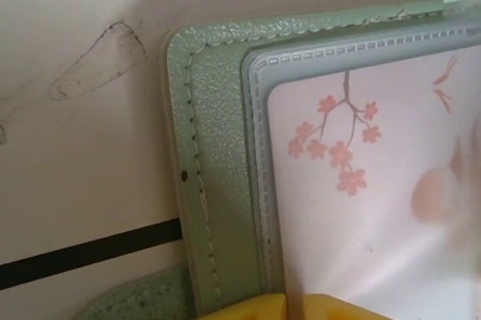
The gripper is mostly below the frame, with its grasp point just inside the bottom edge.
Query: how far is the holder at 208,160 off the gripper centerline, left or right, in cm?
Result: left: 1.4
